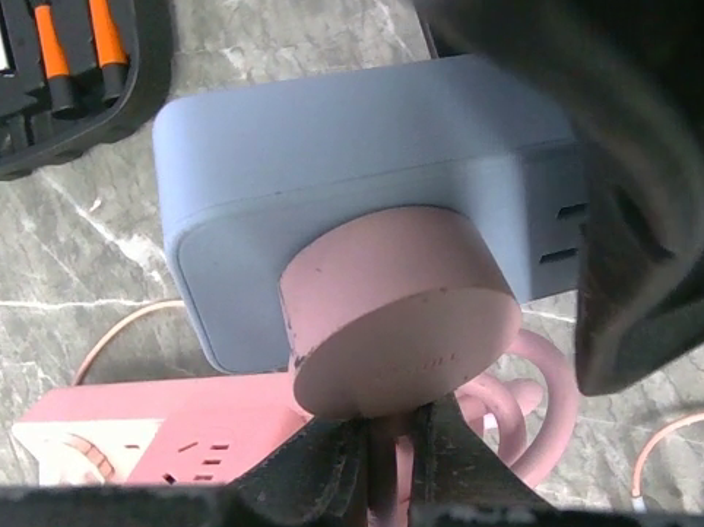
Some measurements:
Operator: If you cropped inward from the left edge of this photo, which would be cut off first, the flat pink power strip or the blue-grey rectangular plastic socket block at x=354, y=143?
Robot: the flat pink power strip
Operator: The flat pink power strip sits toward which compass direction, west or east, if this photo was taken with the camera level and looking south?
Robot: east
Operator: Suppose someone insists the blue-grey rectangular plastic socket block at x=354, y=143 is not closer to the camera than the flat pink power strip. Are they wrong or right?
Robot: wrong
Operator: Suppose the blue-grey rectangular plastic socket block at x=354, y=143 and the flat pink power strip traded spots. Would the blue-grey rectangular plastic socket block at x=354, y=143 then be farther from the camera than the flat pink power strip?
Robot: yes
